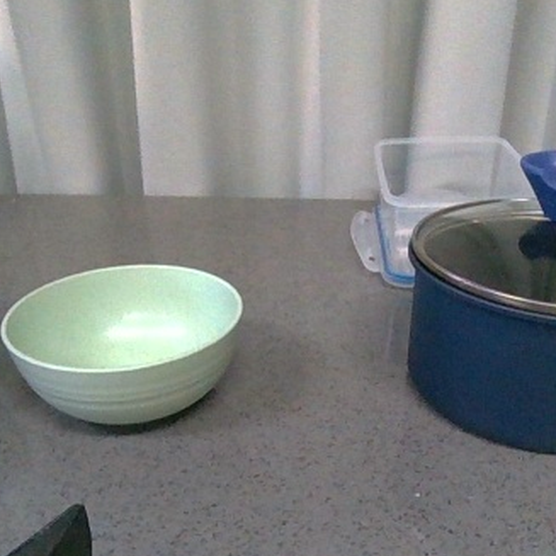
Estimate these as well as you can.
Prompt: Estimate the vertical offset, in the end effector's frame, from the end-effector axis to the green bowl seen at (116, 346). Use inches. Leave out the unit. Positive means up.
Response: -5.5

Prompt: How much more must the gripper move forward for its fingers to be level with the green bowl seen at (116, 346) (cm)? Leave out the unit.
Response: 32.0

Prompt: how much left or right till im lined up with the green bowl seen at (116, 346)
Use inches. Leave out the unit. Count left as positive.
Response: 5.1

